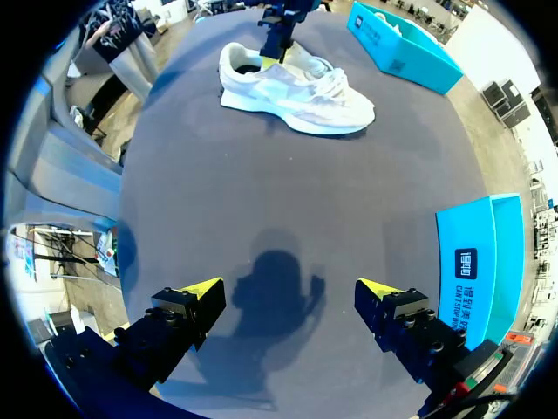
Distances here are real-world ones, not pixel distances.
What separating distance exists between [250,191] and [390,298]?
238 millimetres

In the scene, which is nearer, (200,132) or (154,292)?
(154,292)

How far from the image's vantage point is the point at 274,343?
235 mm

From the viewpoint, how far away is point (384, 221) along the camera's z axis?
0.278 metres

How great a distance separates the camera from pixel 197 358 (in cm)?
21.7

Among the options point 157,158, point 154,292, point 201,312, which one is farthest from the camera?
point 157,158

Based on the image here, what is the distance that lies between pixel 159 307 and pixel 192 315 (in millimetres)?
18

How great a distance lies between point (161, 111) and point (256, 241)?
367 mm

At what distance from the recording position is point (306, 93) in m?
0.225

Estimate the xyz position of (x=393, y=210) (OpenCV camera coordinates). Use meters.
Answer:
(0.178, -0.007, 0.283)

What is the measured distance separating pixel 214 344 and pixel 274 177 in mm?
292

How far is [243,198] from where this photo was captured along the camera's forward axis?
270 mm

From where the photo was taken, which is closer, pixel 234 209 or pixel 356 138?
pixel 234 209

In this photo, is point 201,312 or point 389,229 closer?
point 201,312

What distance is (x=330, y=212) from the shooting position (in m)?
0.275

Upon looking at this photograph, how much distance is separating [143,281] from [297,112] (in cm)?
39.0

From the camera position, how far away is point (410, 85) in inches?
14.07

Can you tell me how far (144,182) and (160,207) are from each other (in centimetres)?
7.2

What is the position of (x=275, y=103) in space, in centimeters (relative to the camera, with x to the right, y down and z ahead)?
(-2.5, -17.3, 24.7)

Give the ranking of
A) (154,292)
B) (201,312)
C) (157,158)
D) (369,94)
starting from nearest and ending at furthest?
1. (201,312)
2. (154,292)
3. (157,158)
4. (369,94)

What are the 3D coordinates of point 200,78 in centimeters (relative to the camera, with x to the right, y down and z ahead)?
(-21.8, -32.5, 31.0)

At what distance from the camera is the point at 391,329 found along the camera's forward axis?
2.57 inches

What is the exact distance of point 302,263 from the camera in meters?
0.260
